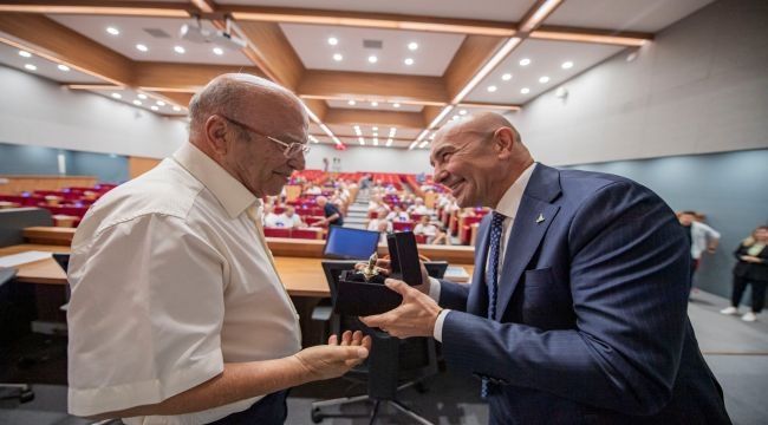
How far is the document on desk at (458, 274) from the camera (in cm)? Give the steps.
Endpoints: (444, 273), (470, 275)
Actual size ≈ 23.4 cm
Size in pixels = sqrt((470 - 444)^2 + (275 - 273)^2) = 26 px
Focal length ≈ 300 px
Depth = focal length * actual size / size in pixels = 300 * 23.4 / 26 = 270.0 cm
